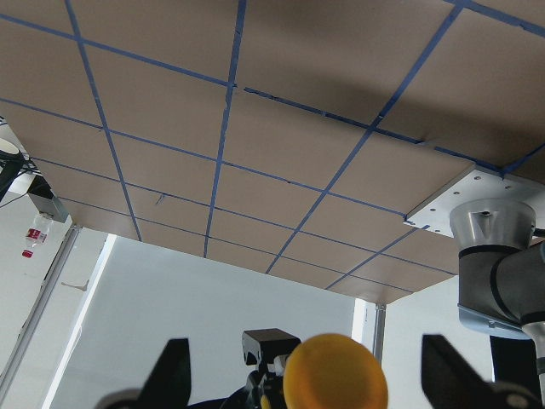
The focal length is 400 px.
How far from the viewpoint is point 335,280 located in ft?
4.59

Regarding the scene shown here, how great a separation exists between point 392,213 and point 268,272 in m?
0.68

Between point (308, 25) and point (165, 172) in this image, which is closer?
point (308, 25)

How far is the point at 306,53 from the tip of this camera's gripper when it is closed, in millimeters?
463

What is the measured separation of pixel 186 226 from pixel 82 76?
60.8 cm

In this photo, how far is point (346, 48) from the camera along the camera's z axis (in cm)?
51.9

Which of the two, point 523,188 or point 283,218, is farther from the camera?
point 283,218

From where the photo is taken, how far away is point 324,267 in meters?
1.30

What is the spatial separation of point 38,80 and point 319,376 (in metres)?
0.78

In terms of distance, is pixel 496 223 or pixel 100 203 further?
pixel 100 203

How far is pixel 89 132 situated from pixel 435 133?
2.230 feet

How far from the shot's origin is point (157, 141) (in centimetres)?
81.6

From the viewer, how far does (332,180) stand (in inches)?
32.09

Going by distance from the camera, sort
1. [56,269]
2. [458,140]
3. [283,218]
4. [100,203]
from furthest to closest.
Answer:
[56,269], [100,203], [283,218], [458,140]

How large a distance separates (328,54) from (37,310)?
4.084 feet

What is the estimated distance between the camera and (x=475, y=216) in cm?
75.0

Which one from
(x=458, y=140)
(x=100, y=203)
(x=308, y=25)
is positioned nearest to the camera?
(x=308, y=25)

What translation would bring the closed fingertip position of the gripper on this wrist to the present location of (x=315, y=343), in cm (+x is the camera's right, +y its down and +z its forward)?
(0.4, -0.4, -0.7)

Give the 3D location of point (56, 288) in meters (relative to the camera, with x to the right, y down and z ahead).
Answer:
(-0.743, 0.286, 1.350)

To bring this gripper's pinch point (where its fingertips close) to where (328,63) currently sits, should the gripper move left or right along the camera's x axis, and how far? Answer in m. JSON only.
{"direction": "right", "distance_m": 0.063}

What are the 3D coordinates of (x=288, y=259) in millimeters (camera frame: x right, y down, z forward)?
(46, 180, 1297)

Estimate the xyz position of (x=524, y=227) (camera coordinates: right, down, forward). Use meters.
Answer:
(0.461, 0.041, 0.729)

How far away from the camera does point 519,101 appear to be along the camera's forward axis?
21.17 inches

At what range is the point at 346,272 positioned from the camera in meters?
1.29

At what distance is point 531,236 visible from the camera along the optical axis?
746 mm

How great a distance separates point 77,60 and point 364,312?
1.77 metres

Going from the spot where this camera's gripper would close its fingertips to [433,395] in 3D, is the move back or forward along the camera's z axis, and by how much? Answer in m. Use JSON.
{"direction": "back", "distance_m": 0.023}
